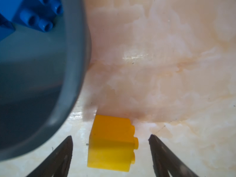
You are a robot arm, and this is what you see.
Q: Can you tell how far the small yellow brick at (x=110, y=142) is from the camera?
A: approximately 8.4 centimeters
Q: Which is the closer of the two, the spot at (x=45, y=62) or the spot at (x=167, y=145)?
A: the spot at (x=45, y=62)
Q: Estimate how far from the lens the spot at (x=172, y=37) is.
A: approximately 9.1 centimeters
